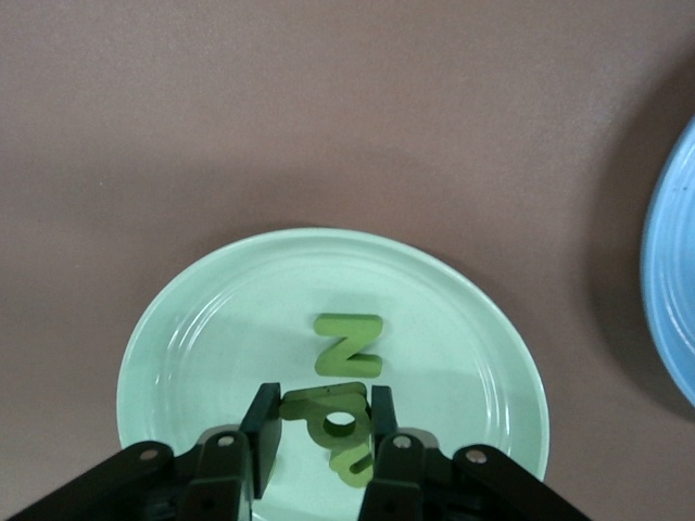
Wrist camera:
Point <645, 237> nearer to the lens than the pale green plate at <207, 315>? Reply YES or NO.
YES
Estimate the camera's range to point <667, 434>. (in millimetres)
Approximately 201 mm
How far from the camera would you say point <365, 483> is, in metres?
Approximately 0.211 m
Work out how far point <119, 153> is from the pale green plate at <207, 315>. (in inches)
Approximately 3.4 in
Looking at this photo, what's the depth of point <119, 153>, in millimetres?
Approximately 196 mm
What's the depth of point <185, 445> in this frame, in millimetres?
Approximately 219 mm
